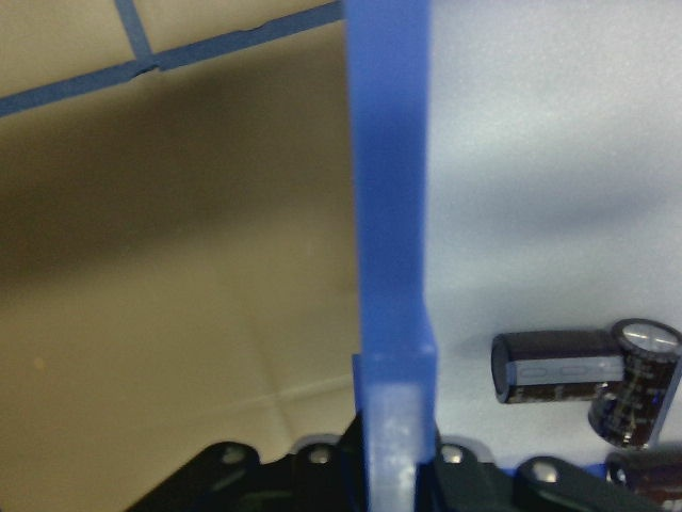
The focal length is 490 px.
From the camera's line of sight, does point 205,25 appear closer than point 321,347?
Yes

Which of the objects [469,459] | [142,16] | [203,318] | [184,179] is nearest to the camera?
[469,459]

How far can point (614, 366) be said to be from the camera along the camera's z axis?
0.679 feet

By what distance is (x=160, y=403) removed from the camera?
359mm

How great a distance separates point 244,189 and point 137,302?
0.353ft

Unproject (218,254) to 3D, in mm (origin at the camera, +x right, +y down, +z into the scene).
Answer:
(-82, -1, 321)

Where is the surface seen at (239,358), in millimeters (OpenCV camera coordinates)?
(-75, 73, 350)

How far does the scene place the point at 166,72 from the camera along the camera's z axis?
0.921 feet

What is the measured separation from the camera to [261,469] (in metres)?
0.107

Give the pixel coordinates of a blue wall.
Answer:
(390,212)

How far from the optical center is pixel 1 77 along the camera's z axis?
0.909ft

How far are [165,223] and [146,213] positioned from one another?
13mm

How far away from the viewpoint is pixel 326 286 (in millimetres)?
334

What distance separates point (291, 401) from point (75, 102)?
0.242 metres

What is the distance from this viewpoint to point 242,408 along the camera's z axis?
1.195 feet

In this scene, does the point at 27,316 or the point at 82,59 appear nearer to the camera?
the point at 82,59

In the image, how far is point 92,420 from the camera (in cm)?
36.1

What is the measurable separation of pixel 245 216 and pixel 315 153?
0.197 feet
